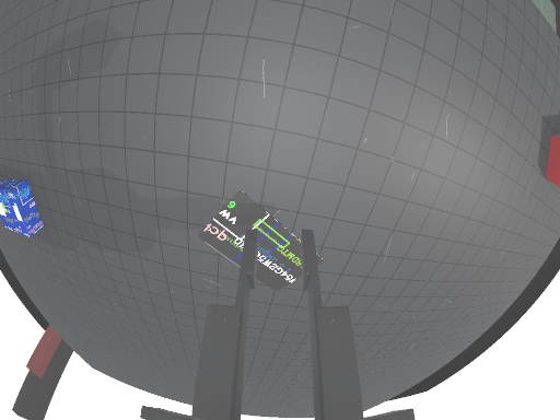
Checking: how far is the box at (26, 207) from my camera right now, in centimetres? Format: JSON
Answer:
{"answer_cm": 14.1}
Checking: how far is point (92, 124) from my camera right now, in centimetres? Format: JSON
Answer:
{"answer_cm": 12.1}
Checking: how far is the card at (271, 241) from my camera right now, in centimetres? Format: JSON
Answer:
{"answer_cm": 16.7}
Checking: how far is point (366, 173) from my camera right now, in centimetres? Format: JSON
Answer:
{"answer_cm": 14.0}
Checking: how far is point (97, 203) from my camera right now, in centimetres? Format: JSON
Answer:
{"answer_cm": 15.4}
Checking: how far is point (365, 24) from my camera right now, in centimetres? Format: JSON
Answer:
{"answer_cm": 9.4}
